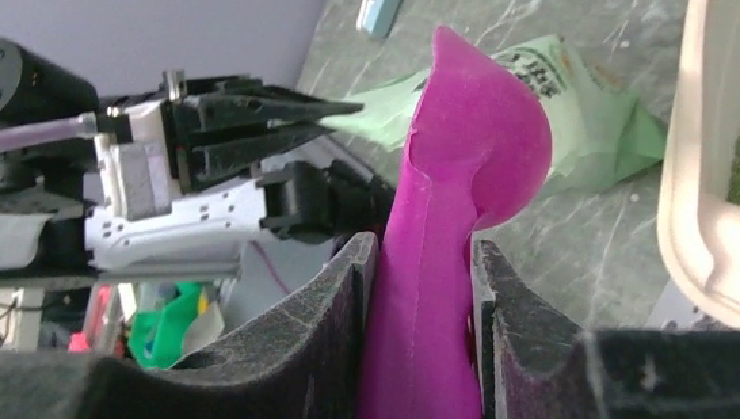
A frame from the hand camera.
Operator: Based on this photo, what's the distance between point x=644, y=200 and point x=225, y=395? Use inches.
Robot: 19.9 inches
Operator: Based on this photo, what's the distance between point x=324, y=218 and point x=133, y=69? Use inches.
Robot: 14.0 inches
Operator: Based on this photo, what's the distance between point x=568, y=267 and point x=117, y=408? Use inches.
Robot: 21.5 inches
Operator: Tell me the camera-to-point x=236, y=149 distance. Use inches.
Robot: 15.4 inches
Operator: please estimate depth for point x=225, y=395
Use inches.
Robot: 1.9 inches
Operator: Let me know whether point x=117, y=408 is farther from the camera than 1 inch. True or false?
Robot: true
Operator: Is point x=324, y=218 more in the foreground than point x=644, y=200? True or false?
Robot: false
